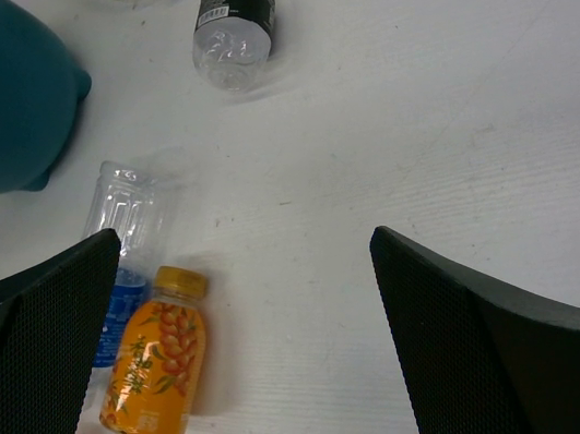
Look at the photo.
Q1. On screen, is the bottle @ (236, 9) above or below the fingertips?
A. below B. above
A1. B

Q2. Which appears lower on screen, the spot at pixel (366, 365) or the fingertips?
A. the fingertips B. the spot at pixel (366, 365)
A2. B

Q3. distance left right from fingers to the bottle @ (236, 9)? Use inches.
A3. 0.3 in to the left

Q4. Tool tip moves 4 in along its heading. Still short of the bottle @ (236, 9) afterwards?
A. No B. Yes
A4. B

